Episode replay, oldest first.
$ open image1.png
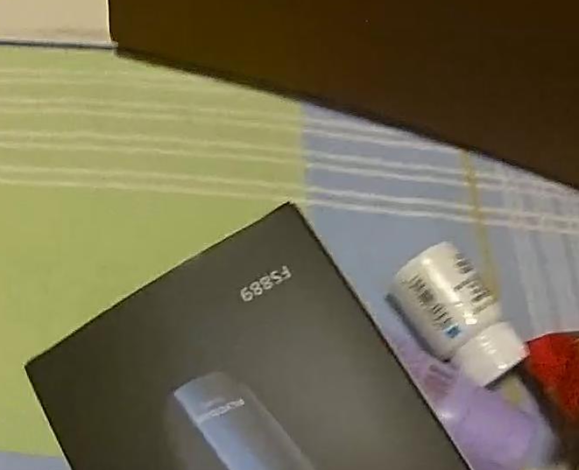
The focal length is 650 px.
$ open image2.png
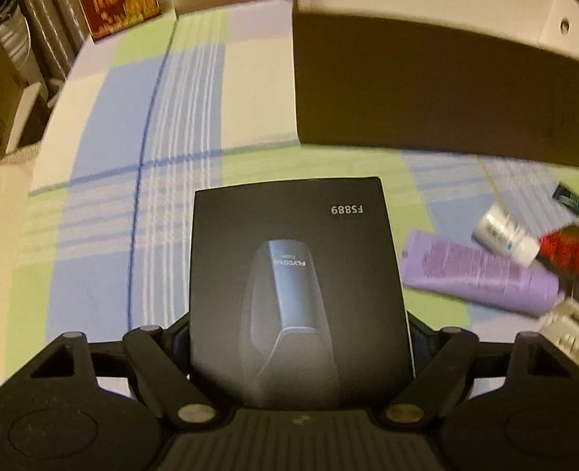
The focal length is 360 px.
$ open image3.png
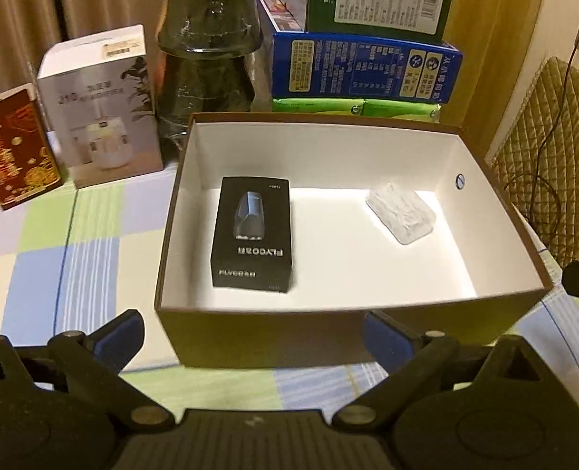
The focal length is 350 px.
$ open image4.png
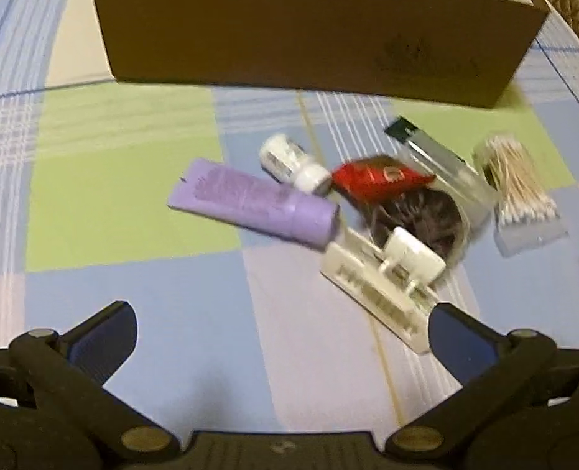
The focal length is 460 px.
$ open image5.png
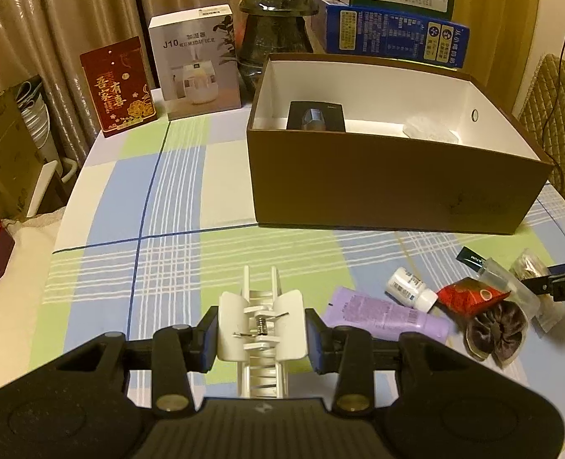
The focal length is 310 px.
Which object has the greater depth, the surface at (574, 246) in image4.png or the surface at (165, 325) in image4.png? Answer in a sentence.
That would be the surface at (574, 246) in image4.png.

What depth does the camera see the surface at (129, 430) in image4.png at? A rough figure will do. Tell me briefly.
64 millimetres from the camera.

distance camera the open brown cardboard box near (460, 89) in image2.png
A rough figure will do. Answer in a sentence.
The camera is 214 millimetres from the open brown cardboard box near (460, 89) in image2.png.

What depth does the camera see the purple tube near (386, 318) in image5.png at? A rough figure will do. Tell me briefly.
Depth: 243 millimetres.

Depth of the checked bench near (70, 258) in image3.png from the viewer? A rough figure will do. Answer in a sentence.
It's about 367 millimetres away.

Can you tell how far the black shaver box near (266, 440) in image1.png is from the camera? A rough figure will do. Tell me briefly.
Somewhere near 138 millimetres.

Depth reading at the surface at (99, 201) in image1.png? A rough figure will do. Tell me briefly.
Roughly 228 millimetres.

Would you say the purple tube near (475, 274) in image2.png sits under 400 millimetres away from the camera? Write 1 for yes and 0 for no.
1

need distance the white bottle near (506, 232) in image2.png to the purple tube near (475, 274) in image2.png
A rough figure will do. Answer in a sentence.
It comes to 41 millimetres.

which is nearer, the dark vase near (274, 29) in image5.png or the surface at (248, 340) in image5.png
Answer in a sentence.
That would be the surface at (248, 340) in image5.png.

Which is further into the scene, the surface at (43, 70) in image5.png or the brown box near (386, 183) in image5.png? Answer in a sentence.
The surface at (43, 70) in image5.png lies farther out.

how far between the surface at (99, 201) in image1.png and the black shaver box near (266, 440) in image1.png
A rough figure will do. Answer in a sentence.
They're about 124 millimetres apart.

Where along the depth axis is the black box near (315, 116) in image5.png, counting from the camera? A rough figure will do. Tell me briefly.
Looks like 411 millimetres.

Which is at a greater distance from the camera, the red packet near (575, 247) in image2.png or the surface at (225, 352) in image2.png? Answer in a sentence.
The red packet near (575, 247) in image2.png is farther.

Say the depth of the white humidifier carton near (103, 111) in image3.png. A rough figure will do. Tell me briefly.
Looks like 371 millimetres.

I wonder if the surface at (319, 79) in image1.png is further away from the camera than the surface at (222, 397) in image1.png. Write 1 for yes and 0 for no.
1

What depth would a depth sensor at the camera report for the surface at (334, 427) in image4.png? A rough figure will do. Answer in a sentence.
It's 252 millimetres away.

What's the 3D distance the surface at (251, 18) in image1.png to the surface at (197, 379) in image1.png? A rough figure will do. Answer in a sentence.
It's about 149 millimetres.

